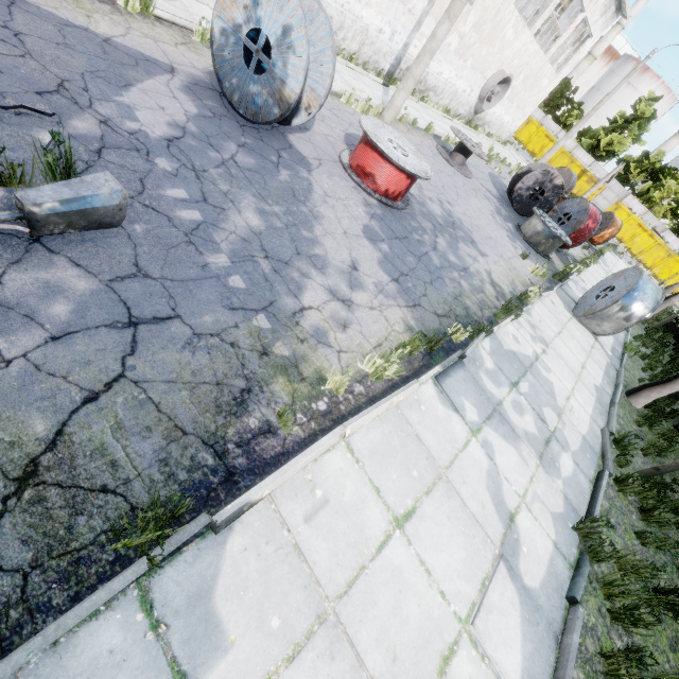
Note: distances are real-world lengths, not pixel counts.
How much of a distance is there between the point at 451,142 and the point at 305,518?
1833 centimetres

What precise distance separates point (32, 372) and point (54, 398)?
0.25m

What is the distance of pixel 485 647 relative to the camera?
3070mm

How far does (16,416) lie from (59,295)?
108 cm

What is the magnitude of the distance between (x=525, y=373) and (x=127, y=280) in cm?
684

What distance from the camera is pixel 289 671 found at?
229 centimetres

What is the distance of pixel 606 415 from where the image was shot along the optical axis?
25.6 ft

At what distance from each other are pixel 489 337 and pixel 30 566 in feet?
22.8

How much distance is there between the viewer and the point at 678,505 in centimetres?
670

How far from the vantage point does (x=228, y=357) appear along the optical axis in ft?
11.1

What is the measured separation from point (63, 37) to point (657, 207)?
55.6m

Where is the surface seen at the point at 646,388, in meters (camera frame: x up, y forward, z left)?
(-1.31, 9.00, -8.14)

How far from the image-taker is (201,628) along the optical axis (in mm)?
2176

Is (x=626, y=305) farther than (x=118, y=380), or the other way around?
(x=626, y=305)

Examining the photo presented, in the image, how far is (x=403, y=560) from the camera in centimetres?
317

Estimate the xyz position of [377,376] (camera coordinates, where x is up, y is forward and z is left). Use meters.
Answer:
(-0.44, 4.08, -0.45)

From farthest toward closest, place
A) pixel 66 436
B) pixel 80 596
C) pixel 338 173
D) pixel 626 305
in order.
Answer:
1. pixel 626 305
2. pixel 338 173
3. pixel 66 436
4. pixel 80 596

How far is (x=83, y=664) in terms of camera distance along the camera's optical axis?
6.06 ft

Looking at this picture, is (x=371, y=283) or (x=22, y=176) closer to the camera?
(x=22, y=176)

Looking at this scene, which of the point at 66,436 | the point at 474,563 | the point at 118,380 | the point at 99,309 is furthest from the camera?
the point at 474,563

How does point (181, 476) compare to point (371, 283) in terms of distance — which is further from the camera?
point (371, 283)

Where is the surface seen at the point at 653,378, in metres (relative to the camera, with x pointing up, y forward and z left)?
(-1.29, 11.30, -10.44)

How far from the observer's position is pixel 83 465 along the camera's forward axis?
232 centimetres
